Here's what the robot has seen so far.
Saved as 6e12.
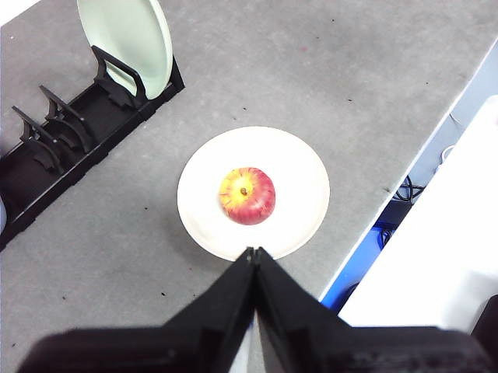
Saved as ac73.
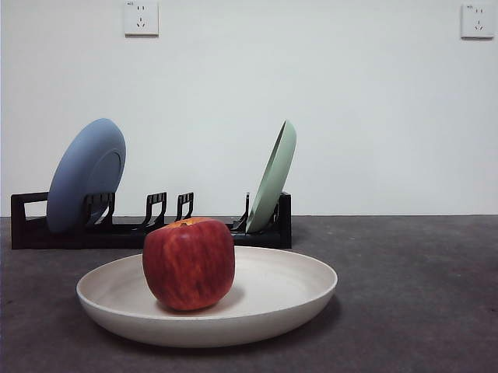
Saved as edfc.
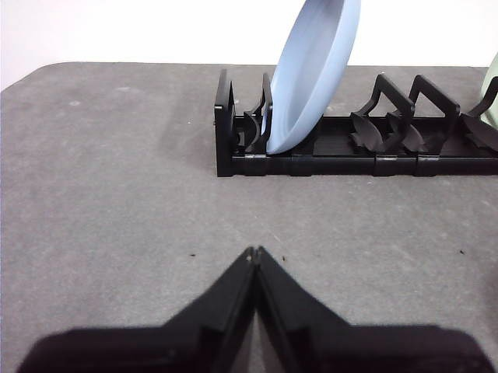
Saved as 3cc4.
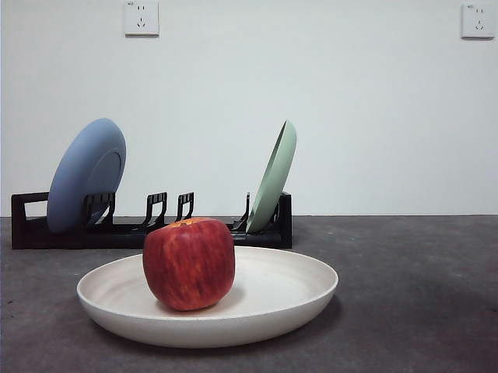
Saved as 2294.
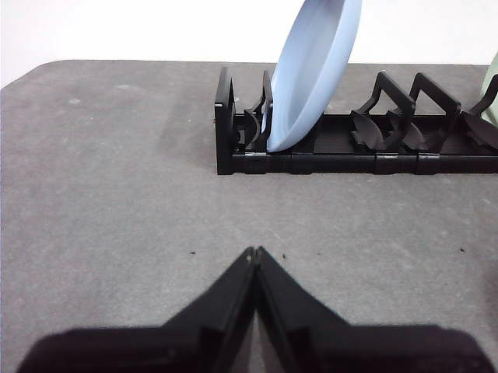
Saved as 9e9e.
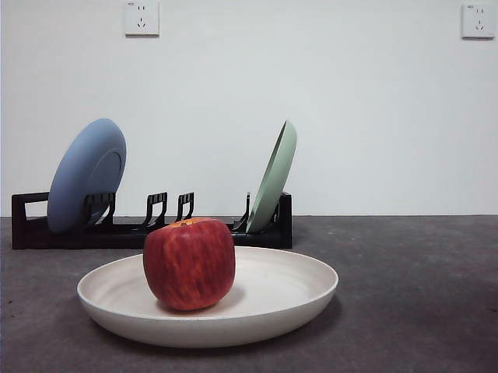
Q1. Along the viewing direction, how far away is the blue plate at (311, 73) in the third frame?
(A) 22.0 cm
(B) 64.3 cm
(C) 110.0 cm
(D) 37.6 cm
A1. (D)

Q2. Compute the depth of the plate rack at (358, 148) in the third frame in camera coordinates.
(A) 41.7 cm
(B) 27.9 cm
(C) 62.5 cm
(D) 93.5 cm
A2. (A)

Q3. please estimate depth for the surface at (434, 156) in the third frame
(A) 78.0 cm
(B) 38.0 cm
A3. (B)

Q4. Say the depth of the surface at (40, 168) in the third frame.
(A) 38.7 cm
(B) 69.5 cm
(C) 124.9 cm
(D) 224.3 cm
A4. (A)

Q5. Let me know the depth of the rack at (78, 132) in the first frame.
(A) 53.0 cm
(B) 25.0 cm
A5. (A)

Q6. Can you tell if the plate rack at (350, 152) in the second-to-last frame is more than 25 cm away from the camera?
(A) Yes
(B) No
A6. (A)

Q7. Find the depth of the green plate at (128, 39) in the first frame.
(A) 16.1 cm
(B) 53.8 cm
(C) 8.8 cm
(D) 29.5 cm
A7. (B)

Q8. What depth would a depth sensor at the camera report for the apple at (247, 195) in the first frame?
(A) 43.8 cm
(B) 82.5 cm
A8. (A)

